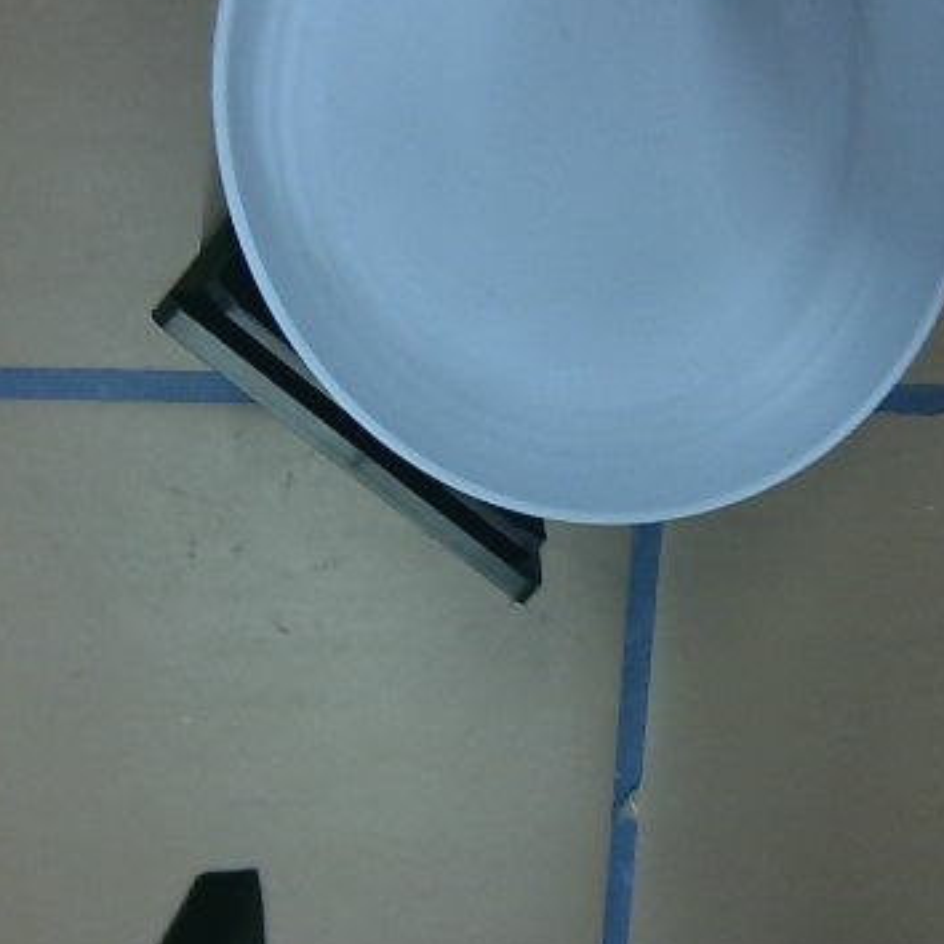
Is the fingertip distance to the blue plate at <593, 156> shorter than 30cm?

Yes

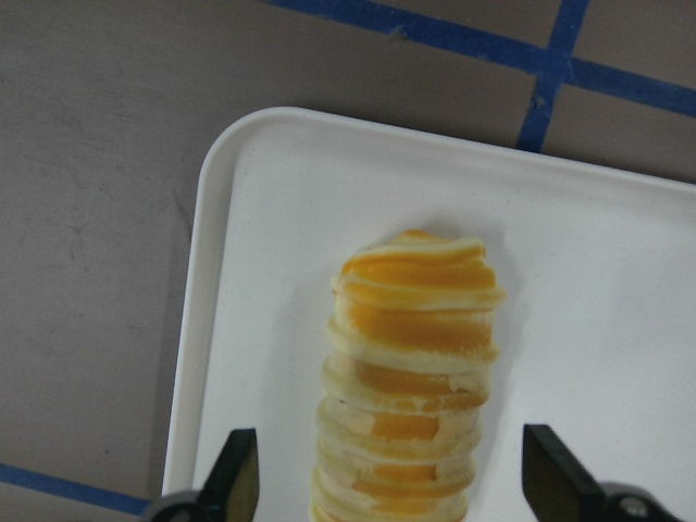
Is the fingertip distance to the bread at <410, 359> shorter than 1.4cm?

No

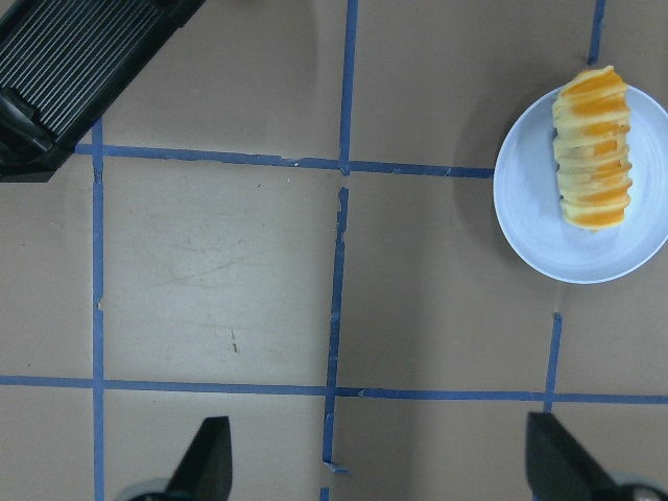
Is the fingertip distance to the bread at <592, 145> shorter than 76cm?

Yes

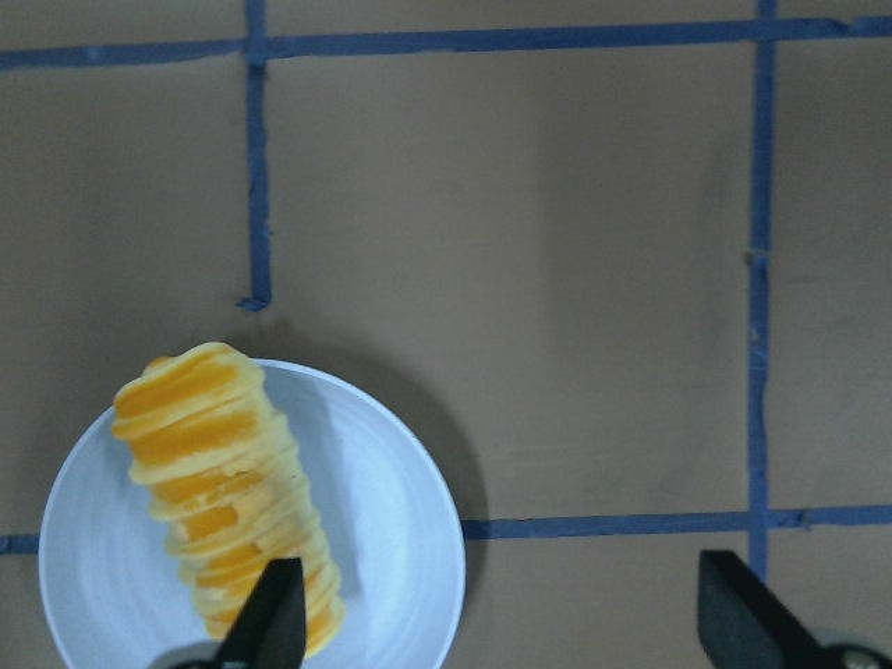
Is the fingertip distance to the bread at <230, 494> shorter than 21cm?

Yes

